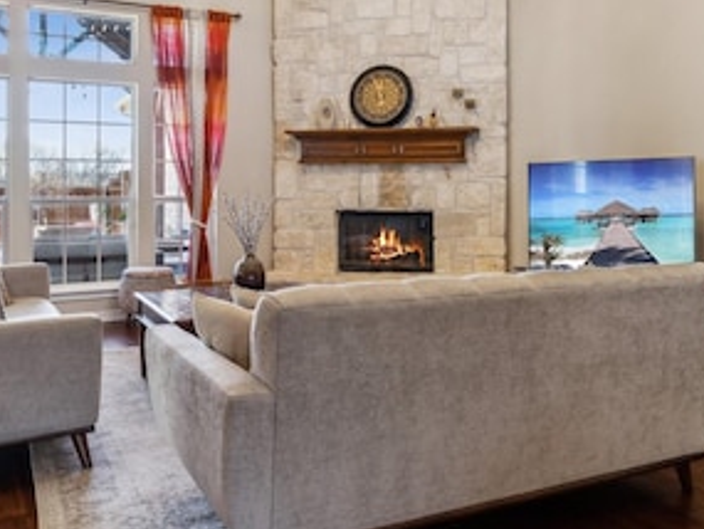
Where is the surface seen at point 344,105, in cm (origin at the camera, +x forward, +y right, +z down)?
(646, -6, -146)

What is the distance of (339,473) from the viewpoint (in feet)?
6.89

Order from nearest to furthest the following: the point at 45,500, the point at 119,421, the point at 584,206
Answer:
the point at 45,500 < the point at 119,421 < the point at 584,206

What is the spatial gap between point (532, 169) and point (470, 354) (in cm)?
327

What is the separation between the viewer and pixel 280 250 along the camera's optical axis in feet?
21.9

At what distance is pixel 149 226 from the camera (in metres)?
6.32

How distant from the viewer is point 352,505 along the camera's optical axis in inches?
84.2

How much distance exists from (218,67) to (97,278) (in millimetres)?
2085

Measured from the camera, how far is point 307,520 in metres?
2.09

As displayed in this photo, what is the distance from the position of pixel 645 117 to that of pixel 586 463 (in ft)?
10.6

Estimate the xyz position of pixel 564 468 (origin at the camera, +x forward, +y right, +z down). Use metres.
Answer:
(2.47, 0.70, 0.66)

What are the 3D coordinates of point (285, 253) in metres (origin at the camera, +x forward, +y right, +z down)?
(6.68, -0.61, -0.13)

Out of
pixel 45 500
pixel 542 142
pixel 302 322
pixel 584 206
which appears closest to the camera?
pixel 302 322

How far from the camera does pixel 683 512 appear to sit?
2.66m

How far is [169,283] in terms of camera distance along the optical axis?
5927mm

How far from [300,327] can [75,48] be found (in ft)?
16.2

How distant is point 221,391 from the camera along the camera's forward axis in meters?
2.02

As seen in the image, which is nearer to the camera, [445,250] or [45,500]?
[45,500]

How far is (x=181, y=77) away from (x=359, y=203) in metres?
1.91

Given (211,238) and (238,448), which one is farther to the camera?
(211,238)

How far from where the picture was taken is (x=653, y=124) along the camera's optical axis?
4880 millimetres

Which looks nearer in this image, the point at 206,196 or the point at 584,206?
the point at 584,206

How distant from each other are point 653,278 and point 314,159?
439 centimetres
